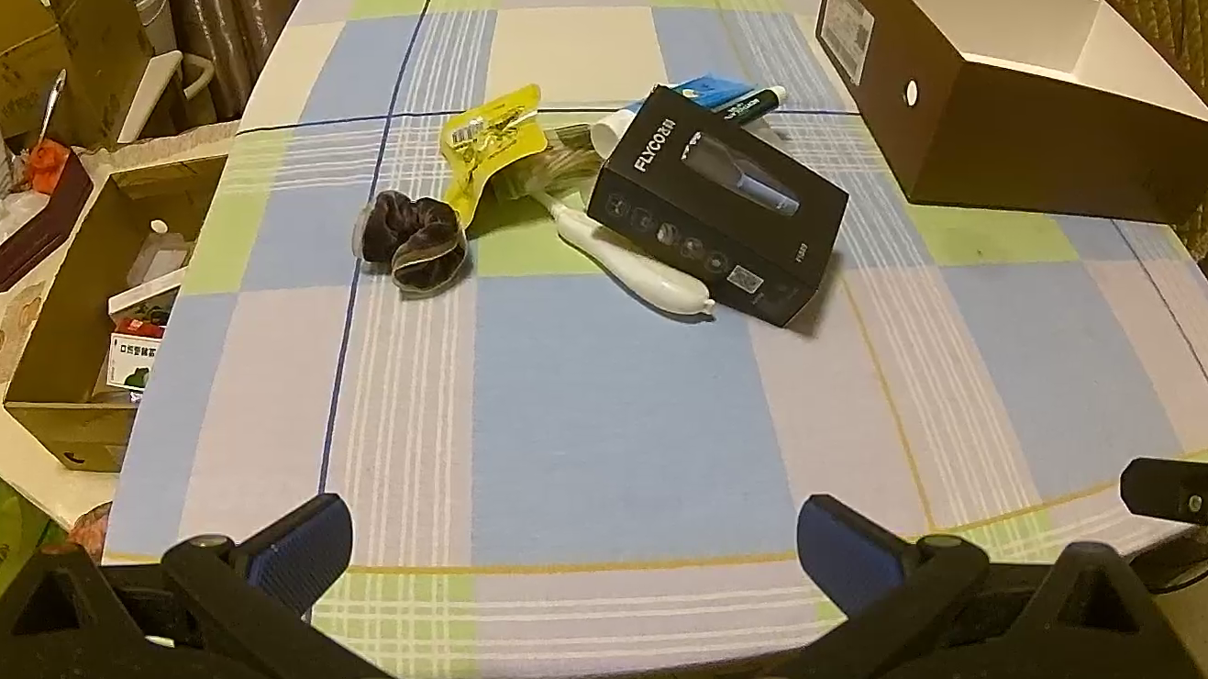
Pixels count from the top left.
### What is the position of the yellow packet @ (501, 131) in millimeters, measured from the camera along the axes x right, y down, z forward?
(-45, -127, 411)

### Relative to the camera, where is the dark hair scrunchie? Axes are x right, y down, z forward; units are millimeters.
(-84, -51, 353)

